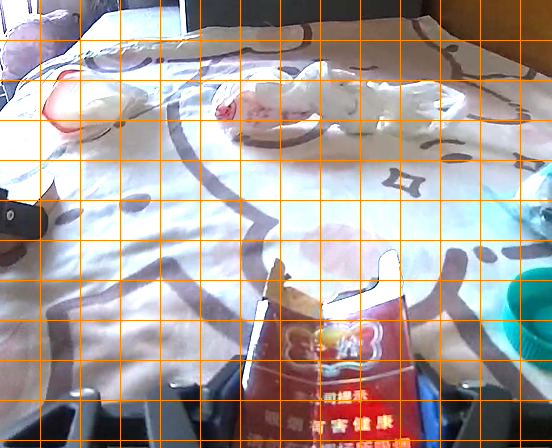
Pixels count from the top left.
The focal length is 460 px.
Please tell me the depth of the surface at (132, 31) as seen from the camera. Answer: That's 85.2 centimeters.
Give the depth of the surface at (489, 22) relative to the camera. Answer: Close to 50.1 centimeters.
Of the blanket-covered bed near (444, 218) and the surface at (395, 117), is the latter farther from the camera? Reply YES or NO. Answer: YES
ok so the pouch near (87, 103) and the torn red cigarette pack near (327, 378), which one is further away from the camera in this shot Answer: The pouch is further away.
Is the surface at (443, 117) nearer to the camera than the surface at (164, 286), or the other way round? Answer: It looks like the surface at (164, 286) is nearer.
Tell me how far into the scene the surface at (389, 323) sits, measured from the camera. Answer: I'd say 12.8 centimeters.
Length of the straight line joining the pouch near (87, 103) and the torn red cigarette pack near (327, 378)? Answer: That's roughly 33.2 centimeters.
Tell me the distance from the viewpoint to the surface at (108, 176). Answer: Somewhere near 30.6 centimeters.
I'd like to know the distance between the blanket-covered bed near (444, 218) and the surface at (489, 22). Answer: Somewhere around 40.5 centimeters.
